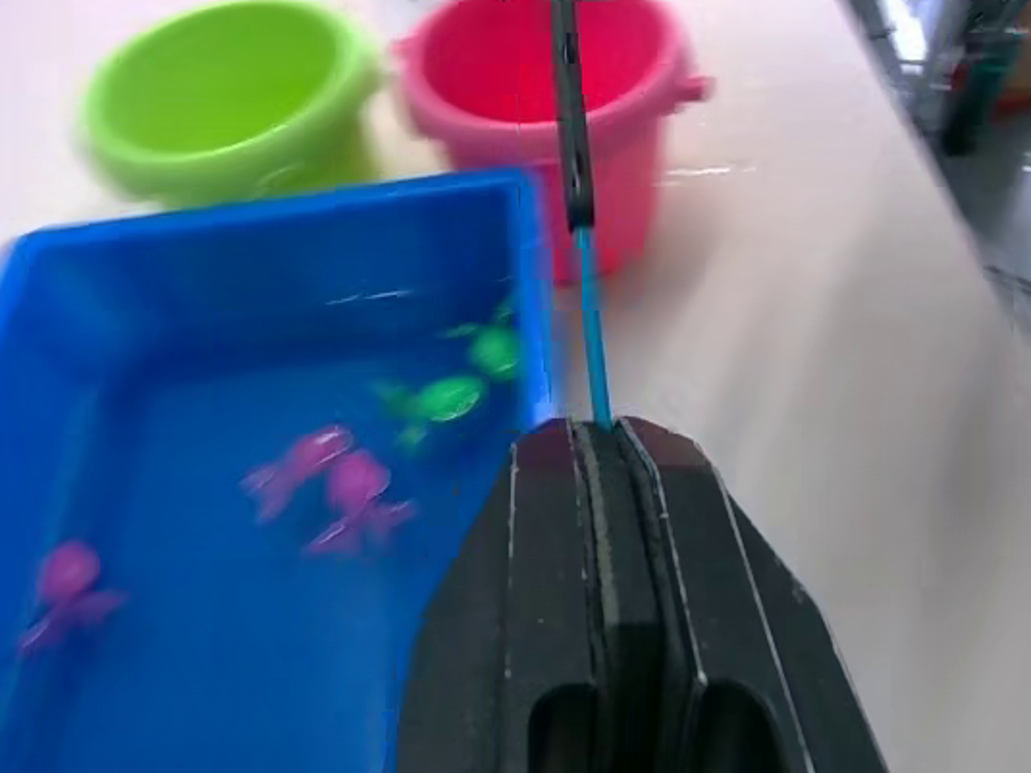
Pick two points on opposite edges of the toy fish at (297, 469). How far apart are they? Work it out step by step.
True span ≈ 4.2 cm
Endpoints: (257, 498), (350, 434)
Span in the image = sqrt((350 - 257)^2 + (498 - 434)^2) = 113 px
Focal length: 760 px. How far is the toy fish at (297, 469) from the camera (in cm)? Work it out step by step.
Distance = focal length * true span / span in the image = 760 * 4.2 / 113 = 28.2 cm
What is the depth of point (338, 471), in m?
0.285
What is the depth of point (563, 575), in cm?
6.1
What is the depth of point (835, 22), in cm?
48.3
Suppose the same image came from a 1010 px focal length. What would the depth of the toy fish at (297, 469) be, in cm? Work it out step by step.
Distance = focal length * true span / span in the image = 1010 * 4.2 / 113 = 37.5 cm
